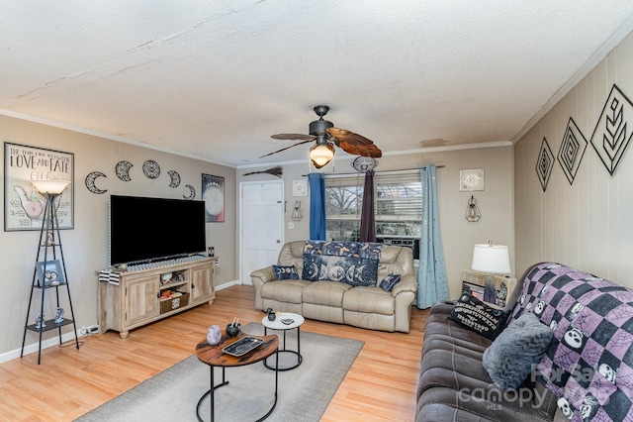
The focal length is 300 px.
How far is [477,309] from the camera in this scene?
8.02ft

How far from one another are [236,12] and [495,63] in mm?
1699

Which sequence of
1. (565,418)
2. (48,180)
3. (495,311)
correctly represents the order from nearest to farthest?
(565,418), (495,311), (48,180)

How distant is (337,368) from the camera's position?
2.76 metres

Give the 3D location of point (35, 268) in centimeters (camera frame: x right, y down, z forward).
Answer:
(-293, 60, 317)

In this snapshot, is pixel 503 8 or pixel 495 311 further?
pixel 495 311

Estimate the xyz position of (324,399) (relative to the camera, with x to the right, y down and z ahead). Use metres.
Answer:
(0.06, 1.42, 2.29)

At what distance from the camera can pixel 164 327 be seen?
150 inches

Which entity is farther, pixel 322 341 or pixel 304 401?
pixel 322 341

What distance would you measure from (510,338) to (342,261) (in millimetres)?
2710

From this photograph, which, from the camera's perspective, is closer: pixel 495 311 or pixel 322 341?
pixel 495 311

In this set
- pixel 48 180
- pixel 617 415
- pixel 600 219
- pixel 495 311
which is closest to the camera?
pixel 617 415

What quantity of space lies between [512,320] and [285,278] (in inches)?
114

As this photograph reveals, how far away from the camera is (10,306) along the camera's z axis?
300 cm

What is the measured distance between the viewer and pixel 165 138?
3982 millimetres

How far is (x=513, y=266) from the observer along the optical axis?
4.21m

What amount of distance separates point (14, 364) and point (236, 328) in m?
2.35

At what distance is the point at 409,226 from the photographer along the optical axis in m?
4.86

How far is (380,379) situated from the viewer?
8.38 ft

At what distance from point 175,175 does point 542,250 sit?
491 centimetres

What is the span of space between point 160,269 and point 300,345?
2092mm

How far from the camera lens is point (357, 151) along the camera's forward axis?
10.4 ft

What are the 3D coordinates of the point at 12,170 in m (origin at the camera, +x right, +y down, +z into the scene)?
(-2.99, -0.39, 2.99)
